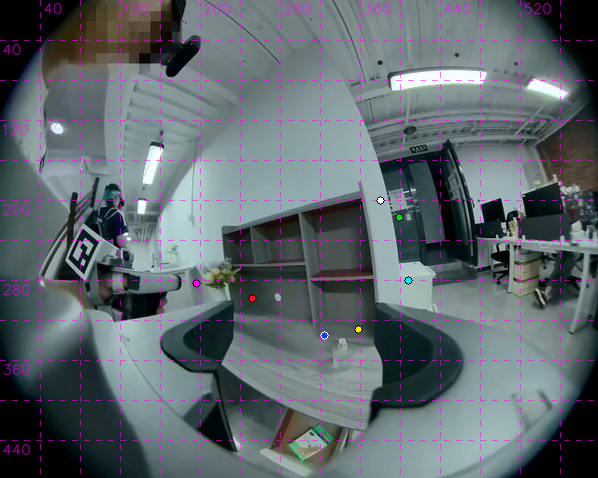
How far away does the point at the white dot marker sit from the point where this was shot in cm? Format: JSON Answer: {"value_cm": 51.9}
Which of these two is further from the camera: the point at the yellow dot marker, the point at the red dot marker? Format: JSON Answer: {"value": "point at the red dot marker"}
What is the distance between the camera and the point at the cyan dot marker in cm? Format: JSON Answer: {"value_cm": 76.6}
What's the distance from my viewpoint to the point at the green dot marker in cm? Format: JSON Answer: {"value_cm": 255.7}
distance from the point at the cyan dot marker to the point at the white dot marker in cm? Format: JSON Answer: {"value_cm": 63.0}
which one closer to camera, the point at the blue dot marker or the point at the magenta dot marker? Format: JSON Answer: {"value": "point at the blue dot marker"}
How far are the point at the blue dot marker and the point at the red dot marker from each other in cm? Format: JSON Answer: {"value_cm": 57.8}
